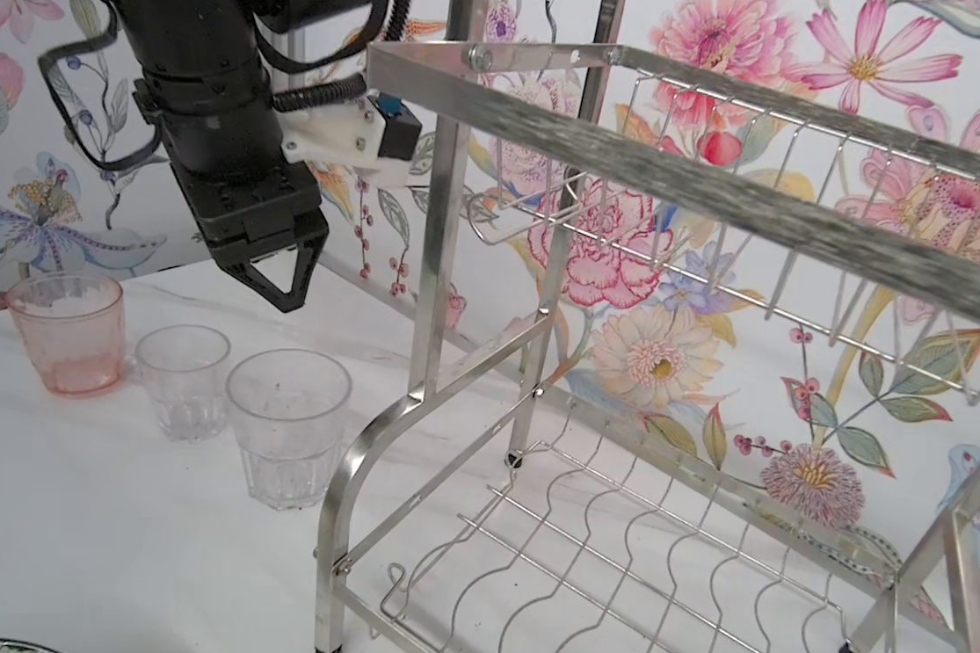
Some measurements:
What's the overall length of the cup at <83, 322>?
[a] 5.6 inches
[b] 3.9 inches
[c] 11.8 inches
[d] 8.1 inches
[b] 3.9 inches
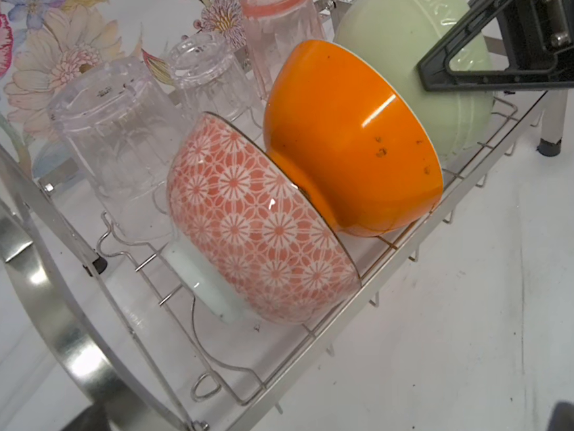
What's the overall length of the patterned bowl at <242, 213>?
[a] 1.9 inches
[b] 3.8 inches
[b] 3.8 inches
